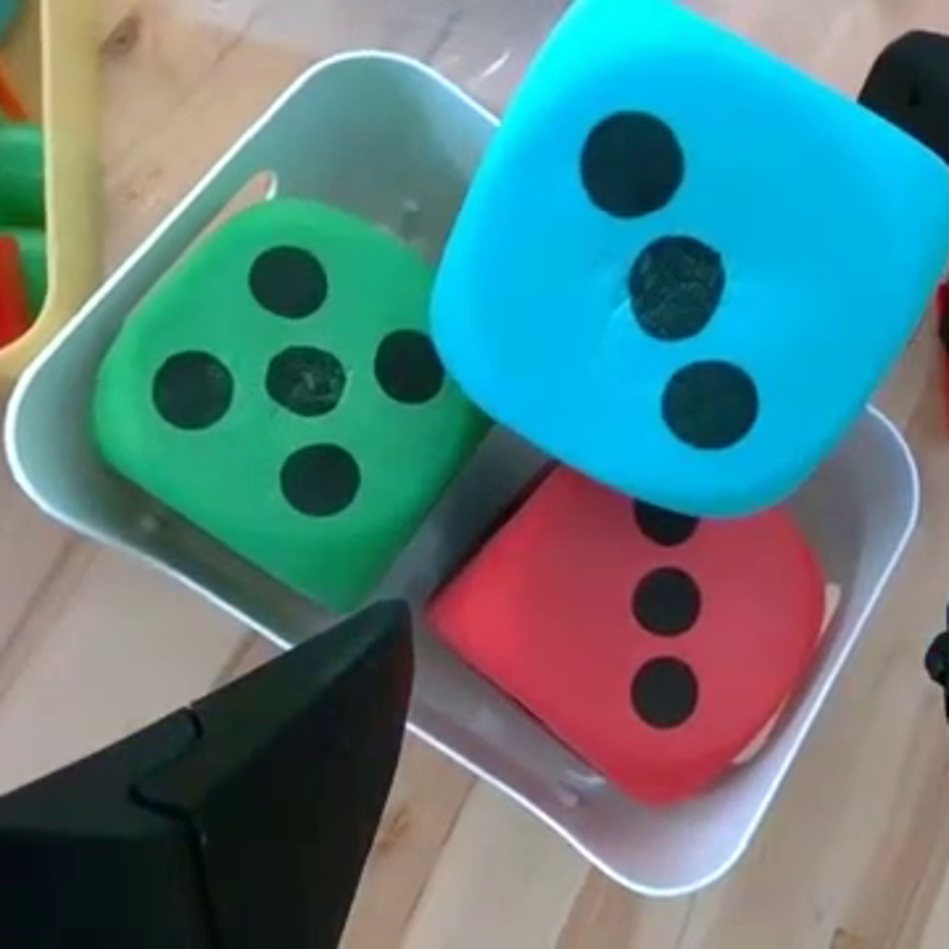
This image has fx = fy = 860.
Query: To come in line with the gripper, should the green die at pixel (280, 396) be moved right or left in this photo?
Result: Right.
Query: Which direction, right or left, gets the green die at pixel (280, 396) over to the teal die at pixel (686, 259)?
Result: Right.
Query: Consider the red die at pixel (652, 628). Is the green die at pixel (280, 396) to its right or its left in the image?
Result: Left.
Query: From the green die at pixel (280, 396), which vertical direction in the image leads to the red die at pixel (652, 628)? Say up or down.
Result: Down.
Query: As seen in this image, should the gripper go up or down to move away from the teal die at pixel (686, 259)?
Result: Down.
